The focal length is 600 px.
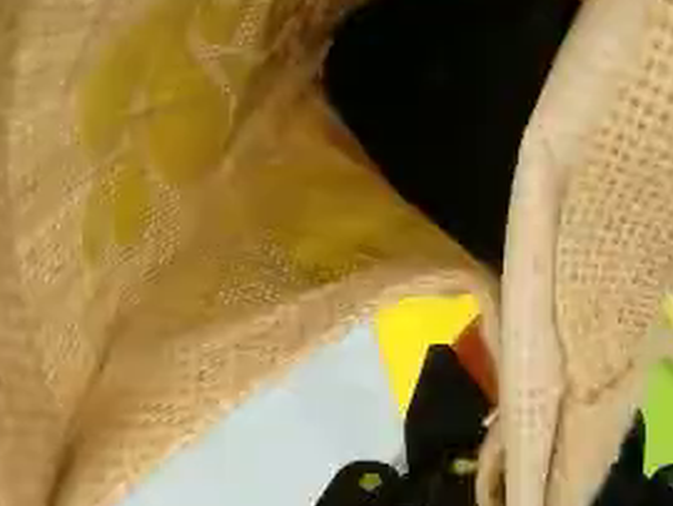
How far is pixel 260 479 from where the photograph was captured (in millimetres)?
1438

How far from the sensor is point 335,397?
53.08 inches

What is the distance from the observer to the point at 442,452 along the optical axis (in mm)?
128

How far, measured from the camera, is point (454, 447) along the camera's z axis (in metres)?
0.127
